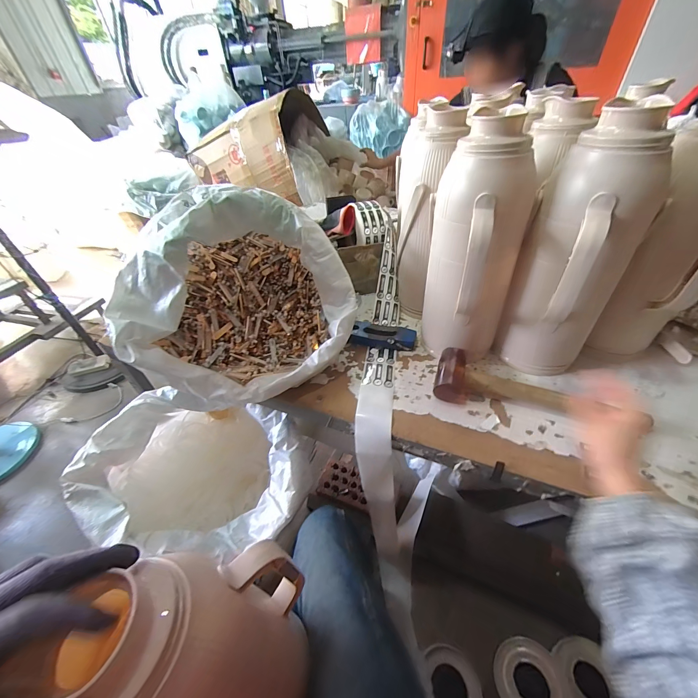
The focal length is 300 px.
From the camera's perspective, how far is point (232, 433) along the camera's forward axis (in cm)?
69.5

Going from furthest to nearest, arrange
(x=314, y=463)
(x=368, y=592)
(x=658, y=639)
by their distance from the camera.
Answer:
(x=314, y=463)
(x=368, y=592)
(x=658, y=639)

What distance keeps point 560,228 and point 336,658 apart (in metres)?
0.62

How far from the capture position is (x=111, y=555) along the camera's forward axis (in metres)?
0.22

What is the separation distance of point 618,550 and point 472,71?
58.13 inches

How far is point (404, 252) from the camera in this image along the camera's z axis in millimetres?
608

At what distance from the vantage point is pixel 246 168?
151.0 centimetres

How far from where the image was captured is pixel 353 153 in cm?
185.1

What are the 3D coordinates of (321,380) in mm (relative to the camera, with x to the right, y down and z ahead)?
(-49, 56, 541)

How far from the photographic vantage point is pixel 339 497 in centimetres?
89.2

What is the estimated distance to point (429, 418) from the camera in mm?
467

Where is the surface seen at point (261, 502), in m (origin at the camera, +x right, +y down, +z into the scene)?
(-0.170, 0.298, 0.581)

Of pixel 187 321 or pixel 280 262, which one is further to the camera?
pixel 280 262

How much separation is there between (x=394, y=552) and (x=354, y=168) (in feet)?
6.60

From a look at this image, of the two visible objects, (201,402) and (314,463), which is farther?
(314,463)

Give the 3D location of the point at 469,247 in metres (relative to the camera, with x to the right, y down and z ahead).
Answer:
(0.153, -0.128, 0.379)

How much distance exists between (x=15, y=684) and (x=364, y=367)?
1.538 feet

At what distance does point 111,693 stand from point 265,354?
43.8 centimetres

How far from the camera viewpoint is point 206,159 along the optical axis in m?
1.60

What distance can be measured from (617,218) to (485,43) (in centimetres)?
115.9

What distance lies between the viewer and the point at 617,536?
0.27m

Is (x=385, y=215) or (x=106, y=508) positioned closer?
(x=106, y=508)

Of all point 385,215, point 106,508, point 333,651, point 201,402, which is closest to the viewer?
point 333,651
